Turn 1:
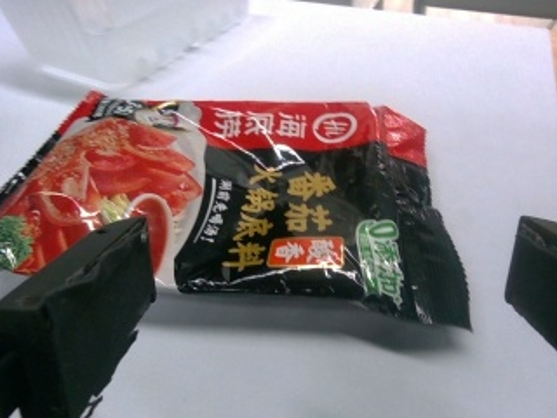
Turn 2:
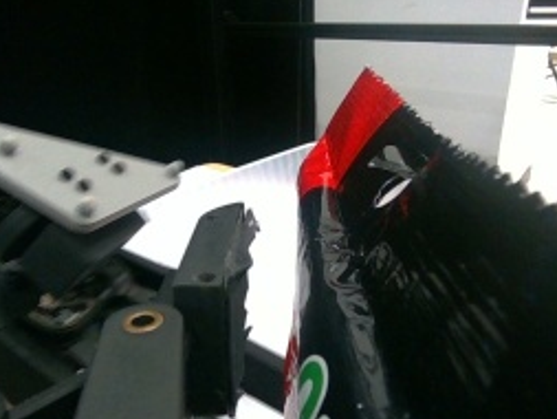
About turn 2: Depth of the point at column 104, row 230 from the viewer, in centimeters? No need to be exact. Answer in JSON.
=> {"answer_cm": 18}
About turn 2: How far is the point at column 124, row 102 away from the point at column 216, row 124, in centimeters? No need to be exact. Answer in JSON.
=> {"answer_cm": 31}
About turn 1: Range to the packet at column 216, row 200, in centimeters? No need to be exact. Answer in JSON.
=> {"answer_cm": 20}
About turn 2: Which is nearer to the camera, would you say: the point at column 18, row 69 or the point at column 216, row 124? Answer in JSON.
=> {"answer": "point at column 18, row 69"}
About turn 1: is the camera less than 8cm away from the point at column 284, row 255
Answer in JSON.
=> {"answer": false}
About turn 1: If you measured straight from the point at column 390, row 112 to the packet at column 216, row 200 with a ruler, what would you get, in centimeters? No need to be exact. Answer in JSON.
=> {"answer_cm": 13}
